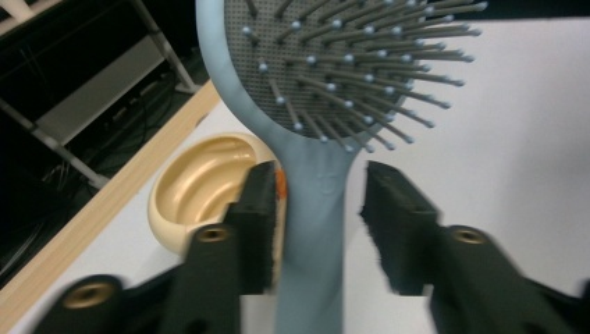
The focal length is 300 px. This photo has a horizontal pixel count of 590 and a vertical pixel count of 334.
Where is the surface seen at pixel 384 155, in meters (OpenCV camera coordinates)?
(0.092, -0.012, 0.311)

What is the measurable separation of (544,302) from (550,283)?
0.212 m

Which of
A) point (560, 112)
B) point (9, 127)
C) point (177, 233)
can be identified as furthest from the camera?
point (9, 127)

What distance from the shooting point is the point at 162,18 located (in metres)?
1.640

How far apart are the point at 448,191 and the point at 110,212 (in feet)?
1.332

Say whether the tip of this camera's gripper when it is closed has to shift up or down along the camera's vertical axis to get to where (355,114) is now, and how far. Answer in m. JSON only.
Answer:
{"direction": "up", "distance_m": 0.023}

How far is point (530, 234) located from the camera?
0.228m

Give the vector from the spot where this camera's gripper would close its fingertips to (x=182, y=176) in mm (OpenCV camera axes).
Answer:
(-102, 0, 135)

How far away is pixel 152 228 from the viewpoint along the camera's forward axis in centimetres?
20.8

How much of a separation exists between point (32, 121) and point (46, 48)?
32.3 centimetres

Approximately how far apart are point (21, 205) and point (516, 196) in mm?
1607

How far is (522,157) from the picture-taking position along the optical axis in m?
0.268

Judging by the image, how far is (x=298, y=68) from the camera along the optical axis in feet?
0.287

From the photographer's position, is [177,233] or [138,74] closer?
[177,233]

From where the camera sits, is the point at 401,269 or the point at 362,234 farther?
the point at 362,234

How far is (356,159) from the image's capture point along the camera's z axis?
31.5cm

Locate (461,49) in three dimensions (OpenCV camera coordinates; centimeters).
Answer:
(21.0, -14.9, 38.0)

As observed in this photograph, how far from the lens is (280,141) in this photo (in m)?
0.096

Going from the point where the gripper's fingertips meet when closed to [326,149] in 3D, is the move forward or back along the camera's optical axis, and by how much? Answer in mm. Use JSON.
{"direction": "back", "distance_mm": 19}

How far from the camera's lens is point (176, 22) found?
1709 millimetres

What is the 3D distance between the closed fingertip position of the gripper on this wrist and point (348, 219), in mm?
172

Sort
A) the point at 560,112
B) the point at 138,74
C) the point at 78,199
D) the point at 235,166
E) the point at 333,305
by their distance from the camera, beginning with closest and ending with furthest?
1. the point at 333,305
2. the point at 235,166
3. the point at 560,112
4. the point at 78,199
5. the point at 138,74

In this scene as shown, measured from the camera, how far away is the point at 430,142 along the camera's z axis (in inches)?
12.01

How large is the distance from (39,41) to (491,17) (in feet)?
5.321

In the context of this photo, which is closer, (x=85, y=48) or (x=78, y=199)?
(x=85, y=48)

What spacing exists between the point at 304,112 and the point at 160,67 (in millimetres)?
1912

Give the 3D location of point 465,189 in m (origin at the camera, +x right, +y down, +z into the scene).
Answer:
(0.150, 0.020, 0.264)
